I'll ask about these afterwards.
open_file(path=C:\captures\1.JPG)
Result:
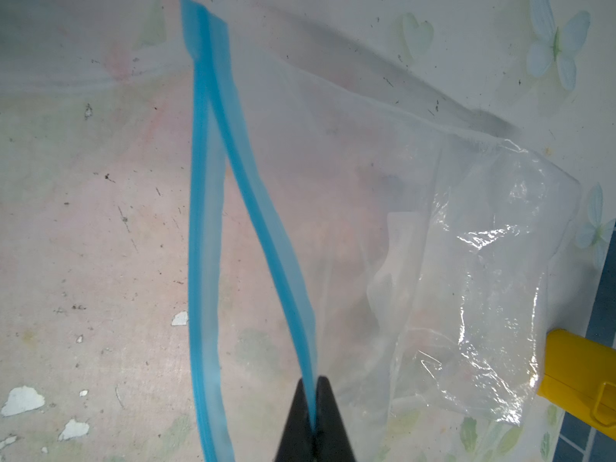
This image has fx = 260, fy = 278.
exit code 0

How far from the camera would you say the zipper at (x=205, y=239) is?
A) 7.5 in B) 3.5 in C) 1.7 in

A) 7.5 in

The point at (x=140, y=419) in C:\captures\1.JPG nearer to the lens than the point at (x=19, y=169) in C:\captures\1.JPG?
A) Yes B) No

B) No

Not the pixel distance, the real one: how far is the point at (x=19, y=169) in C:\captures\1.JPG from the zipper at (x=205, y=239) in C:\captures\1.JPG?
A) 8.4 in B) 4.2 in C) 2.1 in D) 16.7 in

B) 4.2 in

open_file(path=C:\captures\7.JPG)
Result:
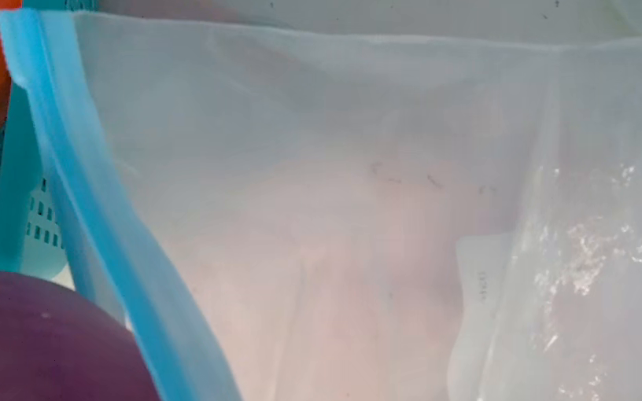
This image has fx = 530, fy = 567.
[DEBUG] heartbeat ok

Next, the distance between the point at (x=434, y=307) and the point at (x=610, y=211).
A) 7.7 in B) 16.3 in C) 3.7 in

C) 3.7 in

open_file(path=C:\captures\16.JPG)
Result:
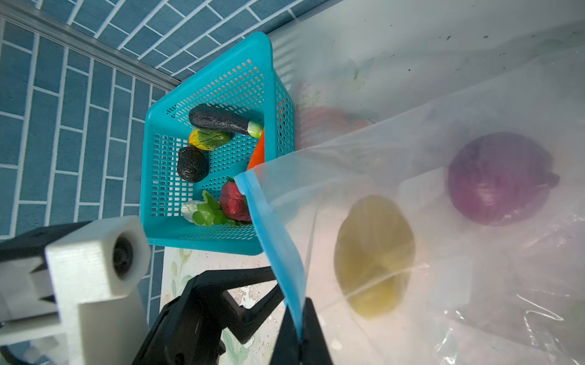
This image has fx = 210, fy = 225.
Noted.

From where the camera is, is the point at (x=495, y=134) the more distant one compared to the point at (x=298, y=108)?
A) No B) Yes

A) No

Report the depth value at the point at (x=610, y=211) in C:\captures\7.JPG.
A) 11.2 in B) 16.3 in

A) 11.2 in

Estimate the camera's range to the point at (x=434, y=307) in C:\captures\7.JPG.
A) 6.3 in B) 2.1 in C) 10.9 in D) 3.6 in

C) 10.9 in

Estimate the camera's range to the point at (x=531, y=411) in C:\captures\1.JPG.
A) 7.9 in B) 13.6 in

B) 13.6 in

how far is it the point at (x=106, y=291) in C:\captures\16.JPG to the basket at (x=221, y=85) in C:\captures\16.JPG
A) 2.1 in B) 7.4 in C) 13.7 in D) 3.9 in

C) 13.7 in

